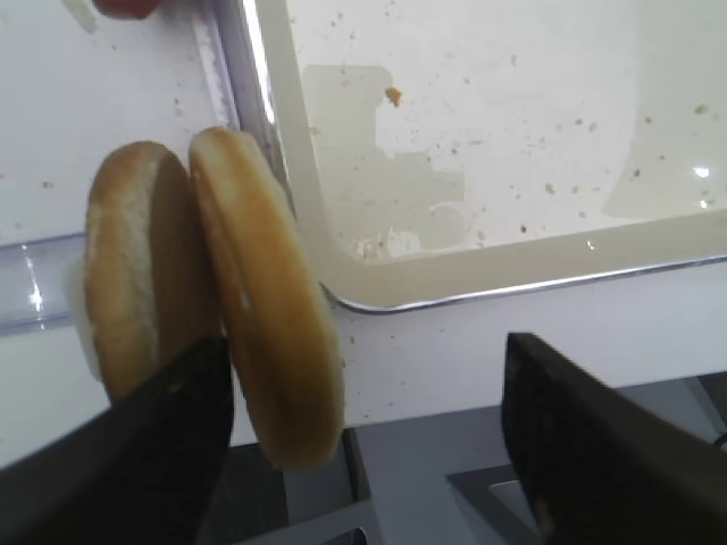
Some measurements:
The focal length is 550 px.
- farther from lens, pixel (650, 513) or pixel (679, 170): pixel (679, 170)
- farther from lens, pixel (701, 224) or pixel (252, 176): pixel (701, 224)
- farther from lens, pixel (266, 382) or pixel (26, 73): pixel (26, 73)
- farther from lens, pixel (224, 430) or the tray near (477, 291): tray near (477, 291)
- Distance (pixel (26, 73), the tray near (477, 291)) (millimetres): 172
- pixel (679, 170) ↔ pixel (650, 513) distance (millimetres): 180
